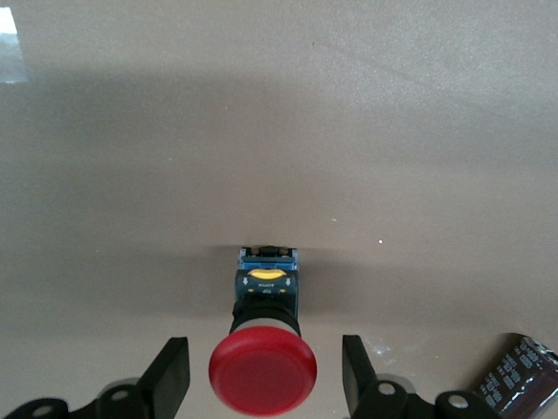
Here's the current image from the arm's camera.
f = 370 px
Where in the image do you see a red button, and how far from the camera (in mm)? -> <262, 374>, 126 mm
camera to the surface at <110, 32> distance pls
I need it in mm. Just the number. -> 162
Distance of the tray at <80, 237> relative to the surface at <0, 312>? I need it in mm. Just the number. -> not found
